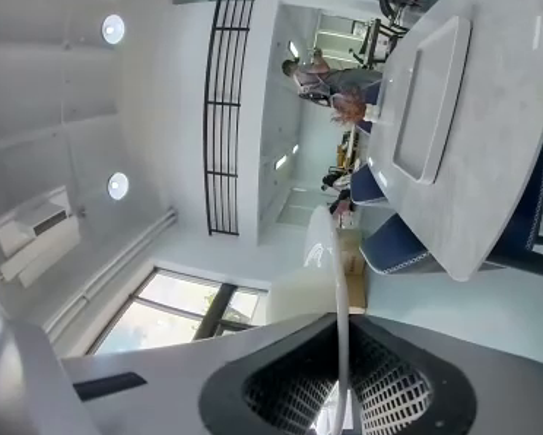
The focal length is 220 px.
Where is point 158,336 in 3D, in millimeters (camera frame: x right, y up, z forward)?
(-2151, -2103, 3840)

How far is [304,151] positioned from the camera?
23.259ft

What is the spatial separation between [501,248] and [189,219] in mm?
6215

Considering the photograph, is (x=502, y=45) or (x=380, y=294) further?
(x=380, y=294)

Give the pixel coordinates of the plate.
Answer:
[339,278]

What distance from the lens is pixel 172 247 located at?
210.95 inches

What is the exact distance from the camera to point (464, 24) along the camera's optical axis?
235 mm

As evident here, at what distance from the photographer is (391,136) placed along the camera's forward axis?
743 millimetres

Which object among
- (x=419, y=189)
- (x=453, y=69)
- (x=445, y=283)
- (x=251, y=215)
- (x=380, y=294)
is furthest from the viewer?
(x=251, y=215)

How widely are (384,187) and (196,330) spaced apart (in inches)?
168.07

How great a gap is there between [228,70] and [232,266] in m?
4.093

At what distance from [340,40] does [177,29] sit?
426.4 cm

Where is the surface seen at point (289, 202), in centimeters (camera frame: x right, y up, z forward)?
(55.7, 48.2, 700.3)

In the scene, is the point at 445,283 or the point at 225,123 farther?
the point at 225,123

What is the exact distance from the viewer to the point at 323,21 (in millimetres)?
4868

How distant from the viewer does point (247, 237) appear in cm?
582.4

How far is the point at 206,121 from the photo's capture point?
4666 mm

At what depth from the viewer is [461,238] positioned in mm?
273
